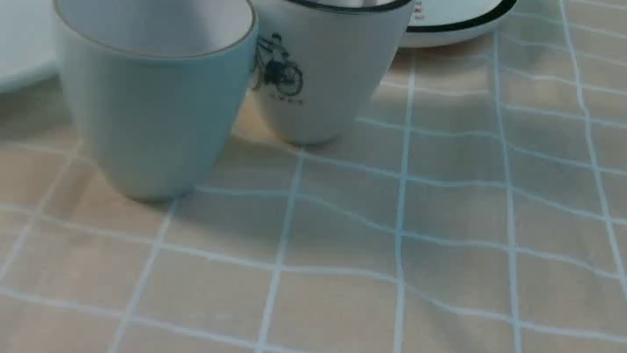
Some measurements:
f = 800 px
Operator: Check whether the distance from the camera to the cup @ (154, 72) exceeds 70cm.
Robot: No
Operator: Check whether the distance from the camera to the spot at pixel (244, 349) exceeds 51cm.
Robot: No
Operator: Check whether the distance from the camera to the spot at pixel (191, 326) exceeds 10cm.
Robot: Yes
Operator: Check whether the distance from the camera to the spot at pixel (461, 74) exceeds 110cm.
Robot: No
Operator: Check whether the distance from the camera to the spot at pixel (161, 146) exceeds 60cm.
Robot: No
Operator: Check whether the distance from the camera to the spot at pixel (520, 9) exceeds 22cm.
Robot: Yes
